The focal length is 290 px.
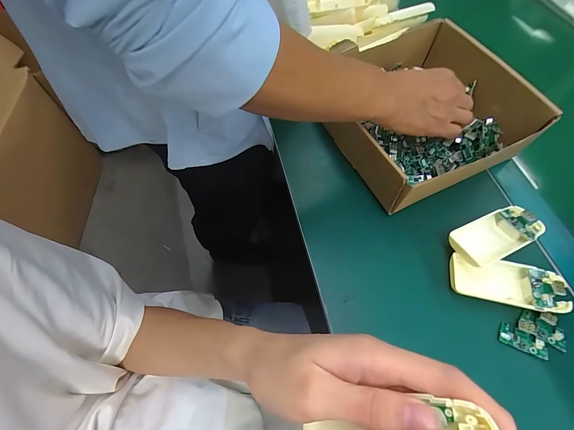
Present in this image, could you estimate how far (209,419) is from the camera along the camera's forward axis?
1.106 ft

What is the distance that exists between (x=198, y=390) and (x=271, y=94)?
0.334m

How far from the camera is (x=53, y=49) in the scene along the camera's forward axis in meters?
0.276

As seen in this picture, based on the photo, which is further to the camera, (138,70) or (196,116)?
(196,116)

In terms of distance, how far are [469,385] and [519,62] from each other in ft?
3.962

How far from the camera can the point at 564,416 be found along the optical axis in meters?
0.254

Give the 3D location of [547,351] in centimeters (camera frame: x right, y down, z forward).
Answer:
(24.1, 12.7, 26.9)

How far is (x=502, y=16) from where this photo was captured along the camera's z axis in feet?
3.001

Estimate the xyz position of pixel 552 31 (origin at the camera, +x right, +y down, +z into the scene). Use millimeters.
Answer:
(784, -541, 858)

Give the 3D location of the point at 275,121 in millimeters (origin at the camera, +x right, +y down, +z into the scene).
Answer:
(-15, -119, 369)

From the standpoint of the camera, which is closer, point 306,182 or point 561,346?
point 561,346

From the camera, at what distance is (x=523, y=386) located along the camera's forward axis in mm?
260

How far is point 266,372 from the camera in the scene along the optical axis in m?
0.171

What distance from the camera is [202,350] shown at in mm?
243

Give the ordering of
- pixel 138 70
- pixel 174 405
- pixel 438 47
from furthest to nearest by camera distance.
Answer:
pixel 438 47 → pixel 174 405 → pixel 138 70

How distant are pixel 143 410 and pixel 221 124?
32.4 centimetres

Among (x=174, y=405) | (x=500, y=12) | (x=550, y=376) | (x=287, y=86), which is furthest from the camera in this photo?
(x=500, y=12)

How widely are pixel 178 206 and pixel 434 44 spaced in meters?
1.164

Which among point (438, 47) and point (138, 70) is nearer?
point (138, 70)

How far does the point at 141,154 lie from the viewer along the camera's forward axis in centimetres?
124.2

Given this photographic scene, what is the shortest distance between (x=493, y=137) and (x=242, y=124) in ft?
1.019

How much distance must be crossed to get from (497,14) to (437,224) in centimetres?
100.2

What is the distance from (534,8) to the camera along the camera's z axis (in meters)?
0.829
